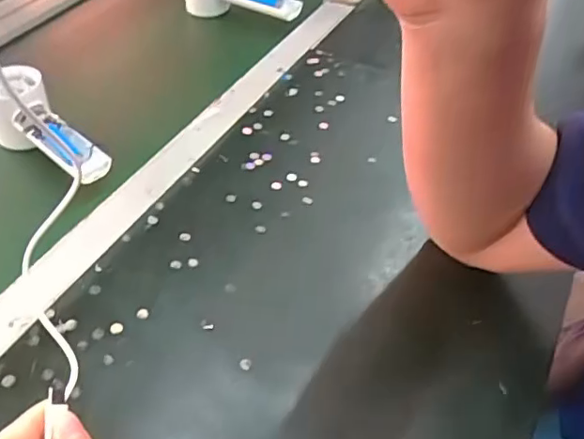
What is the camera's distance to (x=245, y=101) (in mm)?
559

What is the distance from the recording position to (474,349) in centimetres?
40.4

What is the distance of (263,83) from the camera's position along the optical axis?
23.29 inches

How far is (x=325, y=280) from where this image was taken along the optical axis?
404 millimetres

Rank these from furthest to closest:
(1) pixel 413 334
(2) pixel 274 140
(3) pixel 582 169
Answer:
(2) pixel 274 140 → (1) pixel 413 334 → (3) pixel 582 169

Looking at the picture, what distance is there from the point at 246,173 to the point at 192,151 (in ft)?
0.180

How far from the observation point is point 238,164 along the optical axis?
0.478 m

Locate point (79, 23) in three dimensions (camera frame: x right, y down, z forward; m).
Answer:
(-0.279, -0.252, 0.699)

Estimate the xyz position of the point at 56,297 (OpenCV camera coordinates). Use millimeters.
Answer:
(-168, 55, 359)

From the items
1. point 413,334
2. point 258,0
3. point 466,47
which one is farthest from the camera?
point 258,0

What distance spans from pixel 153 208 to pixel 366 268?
17.4 centimetres

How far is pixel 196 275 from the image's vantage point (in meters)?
0.388

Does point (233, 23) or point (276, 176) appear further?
point (233, 23)

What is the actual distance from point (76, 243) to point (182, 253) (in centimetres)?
8.4

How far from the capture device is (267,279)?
39.5 cm

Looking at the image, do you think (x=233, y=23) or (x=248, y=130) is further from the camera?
(x=233, y=23)

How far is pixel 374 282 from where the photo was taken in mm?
411

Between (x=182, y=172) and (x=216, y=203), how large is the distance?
0.172 feet

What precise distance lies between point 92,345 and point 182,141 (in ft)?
0.736

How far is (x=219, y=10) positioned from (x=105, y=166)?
347 mm

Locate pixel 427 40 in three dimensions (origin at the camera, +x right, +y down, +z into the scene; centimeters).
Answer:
(4.8, -6.4, 21.9)

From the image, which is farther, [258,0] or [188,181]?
[258,0]

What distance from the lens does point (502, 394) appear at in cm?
34.8
